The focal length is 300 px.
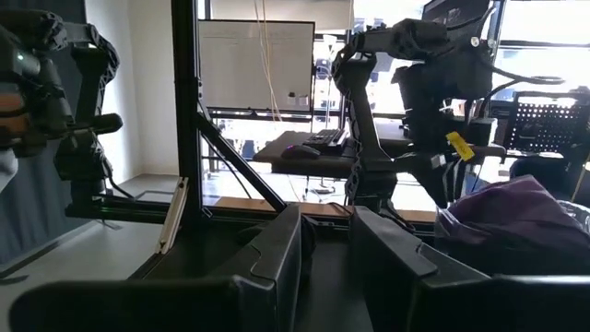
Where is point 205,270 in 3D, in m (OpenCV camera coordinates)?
(-0.149, 0.165, 0.470)

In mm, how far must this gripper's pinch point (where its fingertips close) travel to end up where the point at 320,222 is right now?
520

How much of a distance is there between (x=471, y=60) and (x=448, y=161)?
13.9 centimetres

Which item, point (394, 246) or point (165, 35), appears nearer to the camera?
point (394, 246)

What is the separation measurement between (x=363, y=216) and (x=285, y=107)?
317.3 centimetres

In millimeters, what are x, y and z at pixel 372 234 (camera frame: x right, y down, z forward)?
(20, 19, 81)

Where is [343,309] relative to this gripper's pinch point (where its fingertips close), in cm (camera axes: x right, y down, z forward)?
(4.8, 17.5, 29.4)

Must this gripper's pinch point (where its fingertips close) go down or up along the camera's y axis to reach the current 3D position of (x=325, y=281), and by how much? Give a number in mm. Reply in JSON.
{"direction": "down", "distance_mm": 161}

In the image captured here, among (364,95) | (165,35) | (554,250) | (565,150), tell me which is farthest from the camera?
(165,35)

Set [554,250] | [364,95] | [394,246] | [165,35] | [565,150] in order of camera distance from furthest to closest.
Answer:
1. [165,35]
2. [565,150]
3. [364,95]
4. [554,250]
5. [394,246]

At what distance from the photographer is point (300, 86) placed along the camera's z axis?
3101mm

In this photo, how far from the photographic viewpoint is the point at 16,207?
174.8cm

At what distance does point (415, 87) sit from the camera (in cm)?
42.0

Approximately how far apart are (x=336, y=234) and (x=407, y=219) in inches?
6.92

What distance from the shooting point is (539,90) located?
6.218 ft

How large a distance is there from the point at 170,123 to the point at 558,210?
3.210m

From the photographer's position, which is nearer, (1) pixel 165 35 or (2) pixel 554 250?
(2) pixel 554 250

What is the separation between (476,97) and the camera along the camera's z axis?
36.9 cm

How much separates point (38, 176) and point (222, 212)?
1893mm

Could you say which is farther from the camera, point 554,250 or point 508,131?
point 508,131

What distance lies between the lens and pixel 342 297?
0.428m

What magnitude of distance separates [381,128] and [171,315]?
44.53 inches

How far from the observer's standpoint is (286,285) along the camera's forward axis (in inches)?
2.78

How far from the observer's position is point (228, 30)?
311.6 centimetres

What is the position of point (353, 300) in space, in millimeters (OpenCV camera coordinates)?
(76, 190, 422)

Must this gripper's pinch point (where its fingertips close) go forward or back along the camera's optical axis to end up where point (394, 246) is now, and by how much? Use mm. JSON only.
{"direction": "back", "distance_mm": 37}

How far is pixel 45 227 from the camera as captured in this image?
192.9 cm
